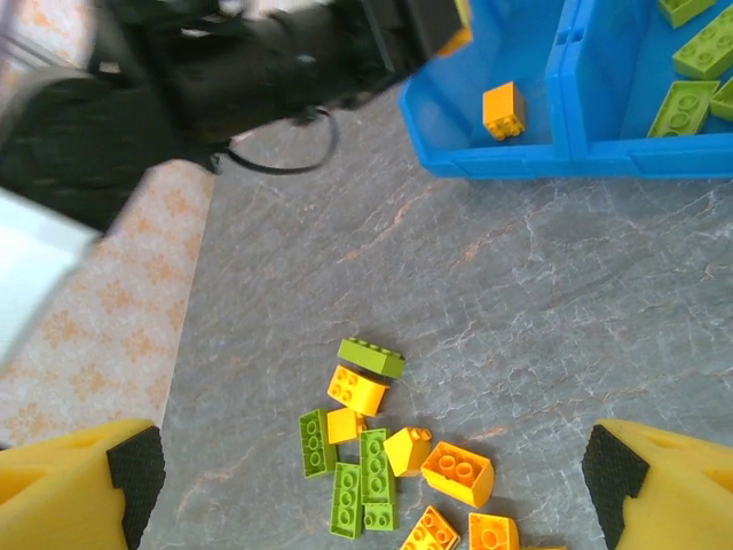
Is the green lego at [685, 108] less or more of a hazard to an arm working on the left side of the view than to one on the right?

less

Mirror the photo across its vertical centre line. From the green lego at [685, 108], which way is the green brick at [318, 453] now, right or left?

right

